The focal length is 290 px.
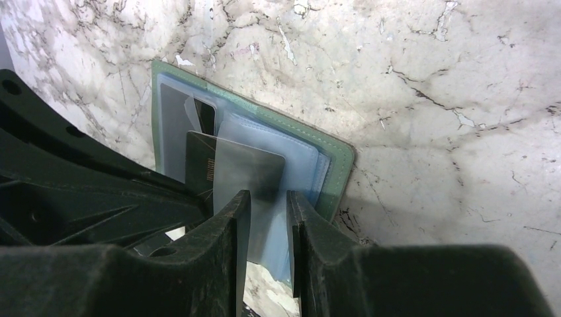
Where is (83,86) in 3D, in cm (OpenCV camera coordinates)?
(-21.9, -8.2, 31.2)

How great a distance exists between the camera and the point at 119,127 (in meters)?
0.284

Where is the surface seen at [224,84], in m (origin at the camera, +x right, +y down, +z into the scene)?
(-0.034, -0.045, 0.170)

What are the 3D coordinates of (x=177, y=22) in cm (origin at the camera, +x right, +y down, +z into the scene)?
(-6.7, -8.8, 18.0)

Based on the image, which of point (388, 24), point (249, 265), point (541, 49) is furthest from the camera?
point (249, 265)

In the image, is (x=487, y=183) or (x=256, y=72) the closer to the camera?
(x=487, y=183)

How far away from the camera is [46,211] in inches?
5.64

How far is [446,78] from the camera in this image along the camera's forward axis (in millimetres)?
99

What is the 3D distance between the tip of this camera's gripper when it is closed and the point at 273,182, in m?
0.008

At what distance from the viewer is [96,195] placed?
0.468 ft

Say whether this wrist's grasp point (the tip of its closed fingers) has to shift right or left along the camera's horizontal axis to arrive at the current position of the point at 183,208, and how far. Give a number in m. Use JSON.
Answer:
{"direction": "left", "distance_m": 0.050}

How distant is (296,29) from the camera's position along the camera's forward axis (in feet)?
0.426

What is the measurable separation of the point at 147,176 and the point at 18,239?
0.206ft

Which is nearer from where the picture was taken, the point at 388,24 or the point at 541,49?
the point at 541,49

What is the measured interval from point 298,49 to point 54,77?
386mm

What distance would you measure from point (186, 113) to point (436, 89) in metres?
0.142

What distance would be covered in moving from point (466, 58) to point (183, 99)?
5.96 inches

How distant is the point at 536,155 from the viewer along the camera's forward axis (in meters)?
0.090

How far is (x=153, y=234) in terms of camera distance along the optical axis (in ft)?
0.554

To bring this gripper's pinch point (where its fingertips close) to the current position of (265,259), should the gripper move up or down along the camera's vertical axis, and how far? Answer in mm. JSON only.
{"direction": "down", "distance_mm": 44}

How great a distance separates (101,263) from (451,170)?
112 millimetres

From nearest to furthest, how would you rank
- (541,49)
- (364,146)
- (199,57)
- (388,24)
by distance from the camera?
(541,49) < (388,24) < (364,146) < (199,57)

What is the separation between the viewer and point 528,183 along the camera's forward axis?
93 mm

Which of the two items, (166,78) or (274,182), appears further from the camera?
(166,78)

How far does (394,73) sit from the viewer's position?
0.109 meters

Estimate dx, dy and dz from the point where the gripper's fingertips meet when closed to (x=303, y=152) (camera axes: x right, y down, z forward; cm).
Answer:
(1.7, -2.2, -1.1)

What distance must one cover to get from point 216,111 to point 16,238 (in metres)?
0.115
